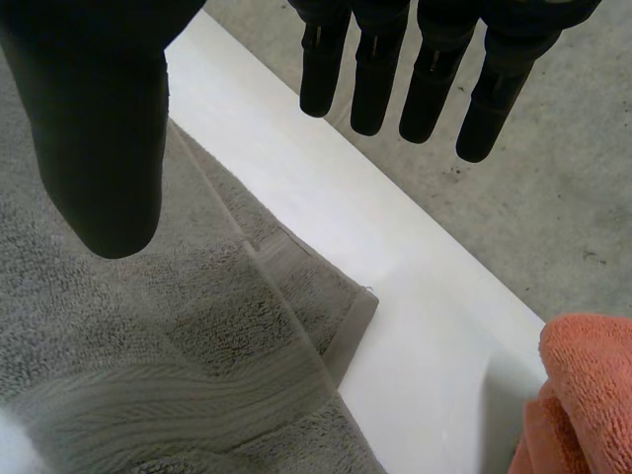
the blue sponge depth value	No blue sponge in this image
pixel of the orange cloth	584,395
